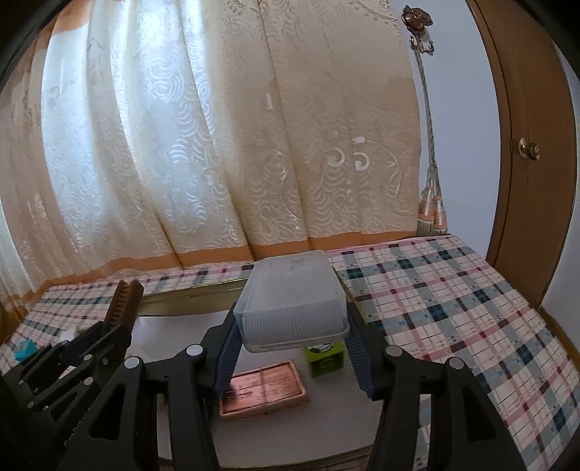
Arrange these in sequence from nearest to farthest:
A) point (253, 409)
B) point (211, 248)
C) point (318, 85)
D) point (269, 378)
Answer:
point (253, 409), point (269, 378), point (318, 85), point (211, 248)

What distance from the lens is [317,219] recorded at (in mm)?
355

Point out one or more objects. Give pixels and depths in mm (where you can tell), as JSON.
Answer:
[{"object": "brown door", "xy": [533, 145]}, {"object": "pink flat tile", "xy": [263, 390], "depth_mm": 156}, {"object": "clear plastic box", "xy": [290, 301]}]

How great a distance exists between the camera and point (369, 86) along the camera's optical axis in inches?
9.33

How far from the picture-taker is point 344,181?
0.316 m

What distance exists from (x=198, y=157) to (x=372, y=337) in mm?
316

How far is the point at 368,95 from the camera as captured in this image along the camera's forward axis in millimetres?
245

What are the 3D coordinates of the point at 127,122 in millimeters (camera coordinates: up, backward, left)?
(214, -250, 277)

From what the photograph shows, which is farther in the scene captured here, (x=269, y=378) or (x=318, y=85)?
(x=318, y=85)

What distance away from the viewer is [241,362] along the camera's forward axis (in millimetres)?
202

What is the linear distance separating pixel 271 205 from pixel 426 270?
0.259 metres

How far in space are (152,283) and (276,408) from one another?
1.130 ft

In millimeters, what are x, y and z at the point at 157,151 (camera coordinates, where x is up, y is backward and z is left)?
(155, -278, 212)

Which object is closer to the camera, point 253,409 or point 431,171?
point 253,409

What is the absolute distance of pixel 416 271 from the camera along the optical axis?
0.959ft

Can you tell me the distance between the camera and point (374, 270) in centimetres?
31.5

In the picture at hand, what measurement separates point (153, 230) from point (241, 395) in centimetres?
33.3

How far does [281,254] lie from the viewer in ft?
1.264
